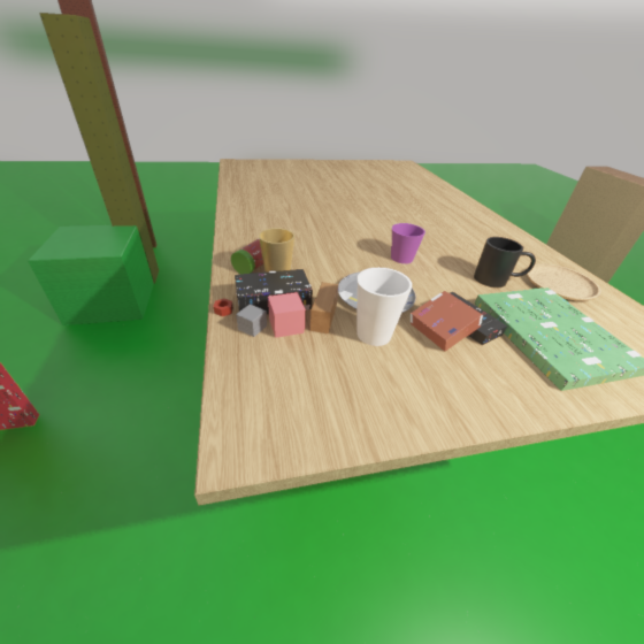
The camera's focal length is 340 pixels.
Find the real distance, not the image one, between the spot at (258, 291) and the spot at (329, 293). 0.130m.
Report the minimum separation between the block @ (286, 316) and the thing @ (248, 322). 0.008m.
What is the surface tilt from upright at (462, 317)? 72°.
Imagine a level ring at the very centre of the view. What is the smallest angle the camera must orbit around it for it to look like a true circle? 52°.
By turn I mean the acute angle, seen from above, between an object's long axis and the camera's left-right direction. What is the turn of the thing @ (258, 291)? 15°.
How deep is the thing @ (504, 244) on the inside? 0.086m.
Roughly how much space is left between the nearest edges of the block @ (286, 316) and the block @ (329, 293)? 0.012m.
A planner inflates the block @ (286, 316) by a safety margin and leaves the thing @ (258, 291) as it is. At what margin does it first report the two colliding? 0.013m.
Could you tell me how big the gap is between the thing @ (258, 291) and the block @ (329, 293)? 0.012m.
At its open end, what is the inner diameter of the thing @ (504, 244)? 0.068m.
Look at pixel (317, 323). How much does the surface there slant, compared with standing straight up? 0°.
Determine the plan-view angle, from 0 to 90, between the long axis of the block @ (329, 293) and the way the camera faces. 9°.
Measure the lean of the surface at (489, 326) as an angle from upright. 89°.
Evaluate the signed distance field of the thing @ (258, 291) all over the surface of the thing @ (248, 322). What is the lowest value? 0.009m.
